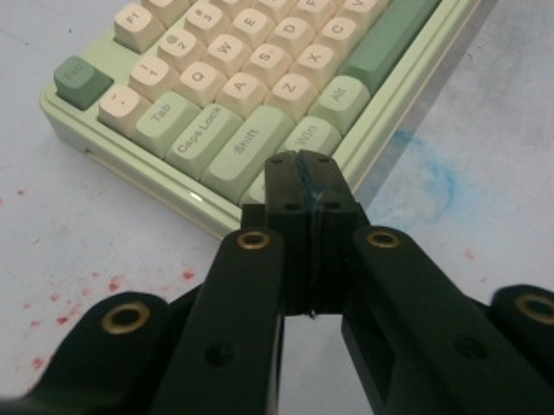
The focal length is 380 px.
Query: Give me the range from the camera to the surface at column 255, row 284.
(1) 3 cm
(2) 7 cm
(3) 1 cm
(4) 14 cm
Result: (2)
Query: Give me the range from the camera to the surface at column 264, row 249.
(1) 8 cm
(2) 28 cm
(3) 15 cm
Result: (1)
Query: Give me the range from the camera to the surface at column 217, row 389.
(1) 3 cm
(2) 8 cm
(3) 2 cm
(4) 5 cm
Result: (4)
Query: Give me the range from the camera to the surface at column 343, row 234.
(1) 47 cm
(2) 15 cm
(3) 27 cm
(4) 9 cm
Result: (4)
Query: Give me the range from the camera to the surface at column 473, row 83.
(1) 10 cm
(2) 18 cm
(3) 33 cm
Result: (2)
Query: Give me the range from the camera to the surface at column 527, row 87.
(1) 17 cm
(2) 9 cm
Result: (1)
